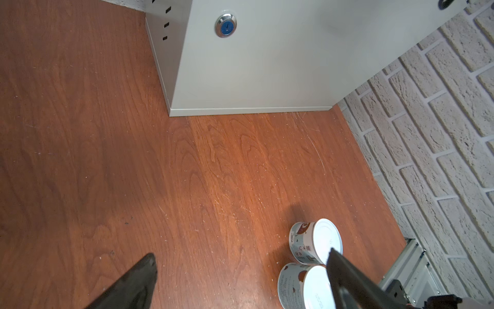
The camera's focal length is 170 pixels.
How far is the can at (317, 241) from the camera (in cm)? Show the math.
True size ≈ 9.7 cm
Endpoints: (290, 246), (341, 238)
Size in the image = √((341 − 290)² + (246 − 238)²) = 52 px
Depth = focal length × true size / size in the image = 170 × 9.7 / 52 = 31.7 cm
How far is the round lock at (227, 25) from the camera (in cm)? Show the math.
True size ≈ 2.5 cm
Endpoints: (215, 25), (236, 25)
Size in the image = 236 − 215 = 21 px
Depth = focal length × true size / size in the image = 170 × 2.5 / 21 = 20.2 cm
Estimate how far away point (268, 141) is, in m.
0.42
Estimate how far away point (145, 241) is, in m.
0.24
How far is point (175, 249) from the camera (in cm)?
25.3
